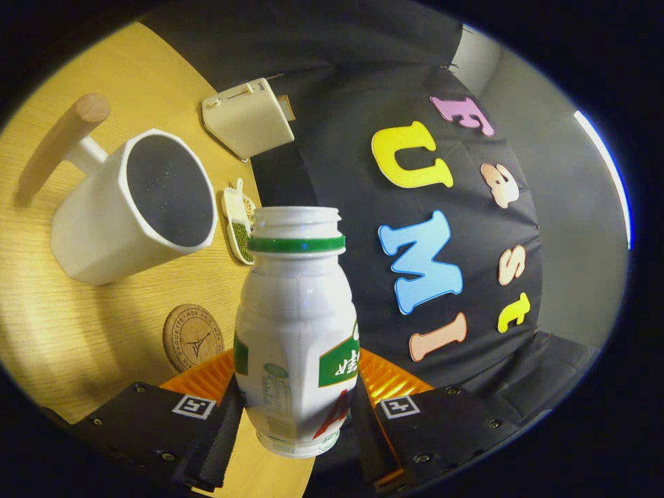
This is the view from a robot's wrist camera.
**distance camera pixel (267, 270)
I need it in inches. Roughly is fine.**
Somewhere near 3 inches.

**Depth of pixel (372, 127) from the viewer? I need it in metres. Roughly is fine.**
It's about 0.71 metres away.

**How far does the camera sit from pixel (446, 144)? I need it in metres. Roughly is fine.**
Approximately 0.71 metres.

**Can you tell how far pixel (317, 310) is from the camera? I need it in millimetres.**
It's roughly 79 millimetres from the lens.

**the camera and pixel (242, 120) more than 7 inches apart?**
yep

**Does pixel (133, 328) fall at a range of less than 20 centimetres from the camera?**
yep

